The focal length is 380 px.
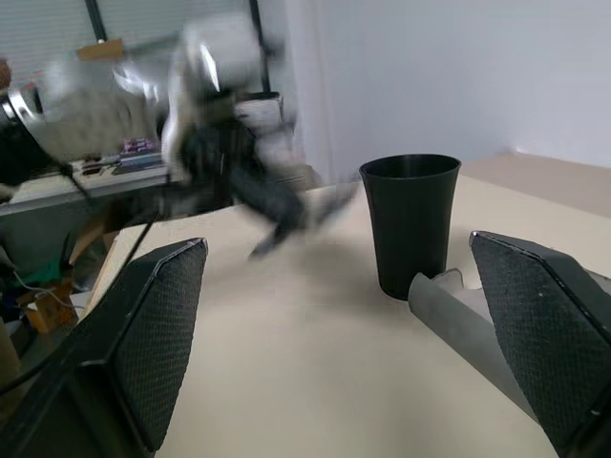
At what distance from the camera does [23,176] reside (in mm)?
298

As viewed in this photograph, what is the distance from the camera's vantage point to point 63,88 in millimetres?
272

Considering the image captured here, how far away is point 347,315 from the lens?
1.042ft

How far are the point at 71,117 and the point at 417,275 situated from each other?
288mm

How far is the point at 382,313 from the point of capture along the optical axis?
31.5cm

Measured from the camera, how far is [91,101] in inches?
10.98

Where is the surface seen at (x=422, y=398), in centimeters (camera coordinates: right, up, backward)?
(7.3, -10.4, -22.6)

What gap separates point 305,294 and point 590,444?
0.974 ft

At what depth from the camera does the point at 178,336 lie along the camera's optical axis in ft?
0.254

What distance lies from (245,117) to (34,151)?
172 millimetres

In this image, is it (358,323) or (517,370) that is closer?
(517,370)

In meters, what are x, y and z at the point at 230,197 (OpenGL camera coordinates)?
(-0.048, 0.020, -0.257)

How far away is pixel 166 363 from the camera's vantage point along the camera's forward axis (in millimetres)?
72

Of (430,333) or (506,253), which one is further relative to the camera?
(430,333)

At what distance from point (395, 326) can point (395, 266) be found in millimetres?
49

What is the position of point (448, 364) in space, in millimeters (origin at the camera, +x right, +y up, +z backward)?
(98, -93, -251)

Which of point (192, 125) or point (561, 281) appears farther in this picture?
point (192, 125)

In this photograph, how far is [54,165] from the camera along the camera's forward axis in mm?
305

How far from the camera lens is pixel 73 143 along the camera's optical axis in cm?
29.2

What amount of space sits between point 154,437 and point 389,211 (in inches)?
9.83

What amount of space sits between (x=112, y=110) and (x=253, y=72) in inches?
5.09
